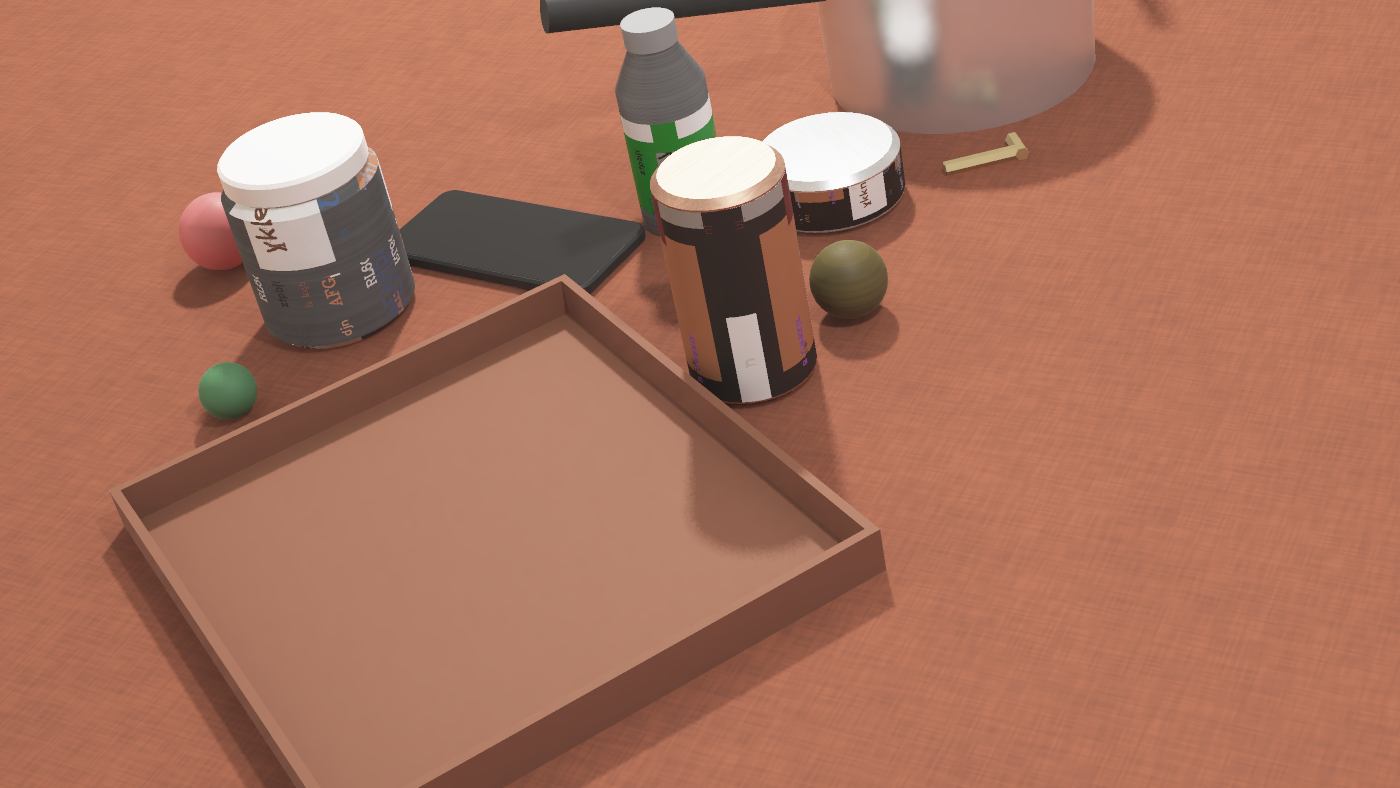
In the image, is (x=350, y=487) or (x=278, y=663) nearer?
(x=278, y=663)

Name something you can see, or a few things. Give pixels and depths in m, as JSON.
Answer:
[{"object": "can", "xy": [735, 268], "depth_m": 0.964}, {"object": "tray", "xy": [487, 548], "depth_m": 0.955}]

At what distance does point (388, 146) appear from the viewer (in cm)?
131.1

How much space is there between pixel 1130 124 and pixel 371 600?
1.742 ft

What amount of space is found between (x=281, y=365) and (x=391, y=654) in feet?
0.884

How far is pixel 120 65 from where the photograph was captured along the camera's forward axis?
1488 mm

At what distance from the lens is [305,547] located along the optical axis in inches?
38.57

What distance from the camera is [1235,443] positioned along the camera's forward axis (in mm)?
929

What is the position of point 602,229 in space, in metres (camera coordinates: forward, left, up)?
(1.164, 0.056, 0.095)

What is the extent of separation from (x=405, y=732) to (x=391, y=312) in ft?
1.074

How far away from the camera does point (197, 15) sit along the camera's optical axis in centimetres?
153.9

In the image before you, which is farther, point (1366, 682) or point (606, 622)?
point (606, 622)

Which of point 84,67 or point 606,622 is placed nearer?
point 606,622

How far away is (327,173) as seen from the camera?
106.9cm

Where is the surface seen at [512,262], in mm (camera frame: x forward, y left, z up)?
(1151, 107, 75)

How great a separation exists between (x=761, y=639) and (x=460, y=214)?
42.8 cm

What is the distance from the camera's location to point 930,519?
0.922m

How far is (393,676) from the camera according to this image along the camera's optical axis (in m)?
0.894
